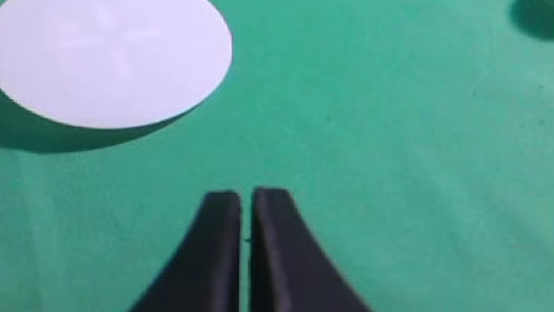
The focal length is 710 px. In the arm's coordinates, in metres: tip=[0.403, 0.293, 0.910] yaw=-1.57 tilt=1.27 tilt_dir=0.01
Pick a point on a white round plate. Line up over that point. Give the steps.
White round plate: at (107, 46)
Spot straight below the gripper: below the image
Error right in the image ≈ -0.072 m
Error up in the image ≈ 0.202 m
Image right, in the arm's axes = (cos(yaw), sin(yaw)) = (cos(-1.57), sin(-1.57)) = (0.001, -1.000)
Image up, in the arm's axes = (-sin(yaw), cos(yaw)) = (1.000, 0.001)
Move = error right · image right + error up · image up = -0.072 · (0.001, -1.000) + 0.202 · (1.000, 0.001) = (0.202, 0.072) m
Goal = tip + move = (0.403, 0.293) + (0.202, 0.072) = (0.605, 0.365) m
Distance to move = √(0.202² + 0.072²) = 0.214 m
Lined up before moving (within 0.02 m)? 0.214 ≥ 0.02, so no
